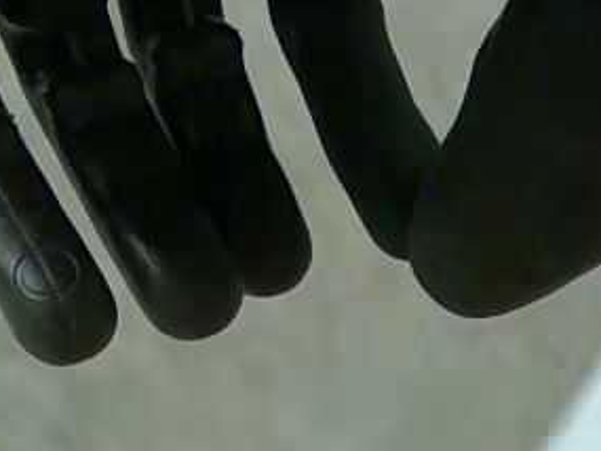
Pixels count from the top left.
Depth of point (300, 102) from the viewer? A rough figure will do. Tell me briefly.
Roughly 23 inches.
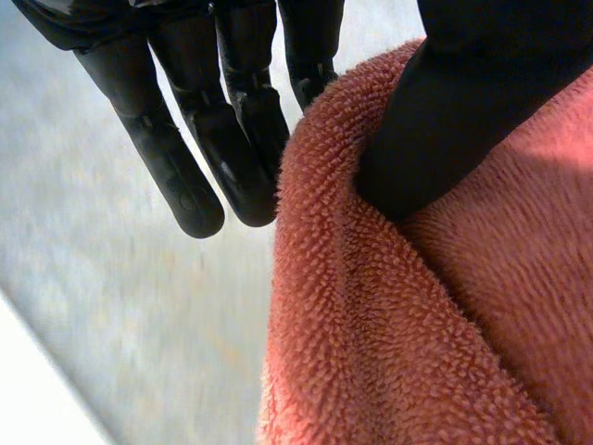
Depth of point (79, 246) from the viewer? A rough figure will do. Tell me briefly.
Roughly 27 inches.
